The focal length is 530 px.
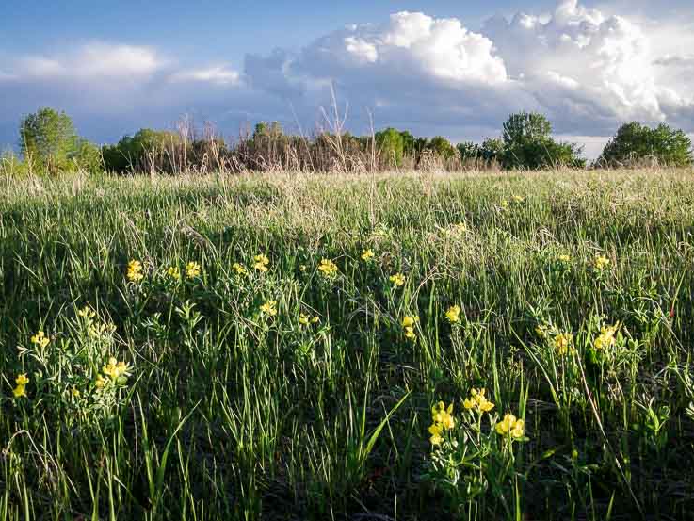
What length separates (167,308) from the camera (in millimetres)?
3157

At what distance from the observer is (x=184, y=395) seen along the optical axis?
2376mm

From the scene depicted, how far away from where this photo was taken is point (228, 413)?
7.07ft

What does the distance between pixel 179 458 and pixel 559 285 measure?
7.46 ft

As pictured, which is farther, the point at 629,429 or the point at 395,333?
the point at 395,333

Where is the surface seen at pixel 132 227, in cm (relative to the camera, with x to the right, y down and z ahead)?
(-170, -26, 430)

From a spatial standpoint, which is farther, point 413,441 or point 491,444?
point 413,441

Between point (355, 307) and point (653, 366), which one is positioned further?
point (355, 307)

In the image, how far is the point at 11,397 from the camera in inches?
94.2

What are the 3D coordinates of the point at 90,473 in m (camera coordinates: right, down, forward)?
(-0.92, 0.76, 1.94)

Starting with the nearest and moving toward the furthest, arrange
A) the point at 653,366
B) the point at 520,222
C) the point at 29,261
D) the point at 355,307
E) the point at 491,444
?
the point at 491,444 < the point at 653,366 < the point at 355,307 < the point at 29,261 < the point at 520,222

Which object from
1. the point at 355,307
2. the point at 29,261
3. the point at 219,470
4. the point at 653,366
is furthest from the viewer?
the point at 29,261

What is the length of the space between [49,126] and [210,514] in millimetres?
25309

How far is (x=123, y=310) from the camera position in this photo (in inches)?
129

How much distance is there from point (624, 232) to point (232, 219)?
11.4ft

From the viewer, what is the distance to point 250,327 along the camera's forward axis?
8.55ft

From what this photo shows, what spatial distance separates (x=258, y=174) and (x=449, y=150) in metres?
25.4

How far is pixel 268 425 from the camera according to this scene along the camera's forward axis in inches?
76.3

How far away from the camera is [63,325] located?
304 centimetres

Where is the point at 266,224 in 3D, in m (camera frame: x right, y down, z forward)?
(-0.64, -0.29, 4.33)

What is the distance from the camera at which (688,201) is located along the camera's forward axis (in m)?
5.85

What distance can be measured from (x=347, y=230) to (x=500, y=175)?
25.2 ft

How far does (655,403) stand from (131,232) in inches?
153
